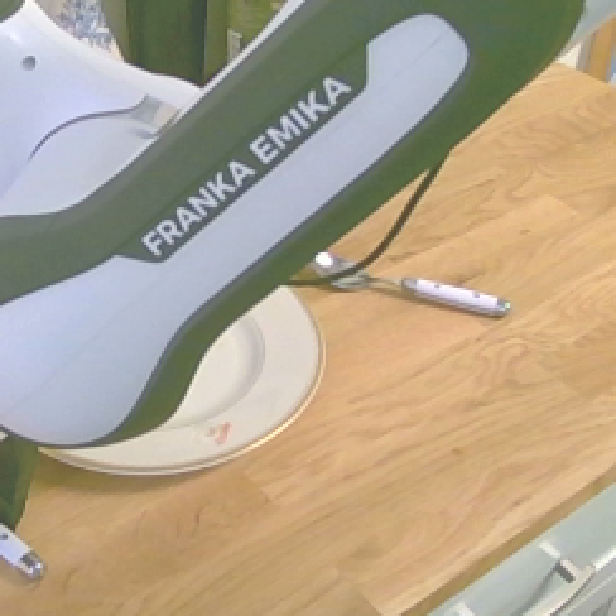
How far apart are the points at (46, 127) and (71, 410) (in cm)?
13.0
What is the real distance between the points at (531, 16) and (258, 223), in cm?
9.6
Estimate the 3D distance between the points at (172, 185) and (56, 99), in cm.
12.2
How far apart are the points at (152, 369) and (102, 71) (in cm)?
14.0
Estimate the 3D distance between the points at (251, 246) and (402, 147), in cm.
5.5
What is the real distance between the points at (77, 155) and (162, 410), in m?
0.104
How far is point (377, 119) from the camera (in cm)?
28.3
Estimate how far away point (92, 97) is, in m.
0.406
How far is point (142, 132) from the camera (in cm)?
39.7
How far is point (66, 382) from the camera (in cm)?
33.7
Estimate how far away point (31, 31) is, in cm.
40.4
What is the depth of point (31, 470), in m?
0.605
